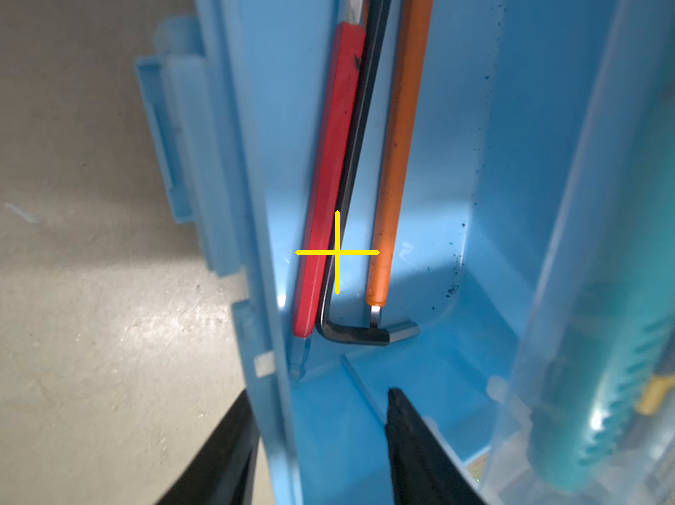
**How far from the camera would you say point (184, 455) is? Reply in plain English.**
15.3 cm or so.

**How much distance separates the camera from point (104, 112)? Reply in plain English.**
Roughly 8.7 cm from the viewpoint.

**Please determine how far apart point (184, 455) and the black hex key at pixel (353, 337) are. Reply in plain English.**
Looks like 11.0 cm.

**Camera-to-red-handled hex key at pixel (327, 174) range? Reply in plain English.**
Maybe 11.8 cm.

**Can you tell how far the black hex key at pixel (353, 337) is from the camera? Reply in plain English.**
Roughly 15.5 cm from the viewpoint.

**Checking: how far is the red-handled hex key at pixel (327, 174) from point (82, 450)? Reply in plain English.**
Around 16.1 cm.

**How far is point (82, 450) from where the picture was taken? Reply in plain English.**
Roughly 12.6 cm from the viewpoint.

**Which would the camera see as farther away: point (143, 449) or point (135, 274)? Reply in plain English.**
Point (143, 449) is deeper.

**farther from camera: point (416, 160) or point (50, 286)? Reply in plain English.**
Probably point (416, 160).

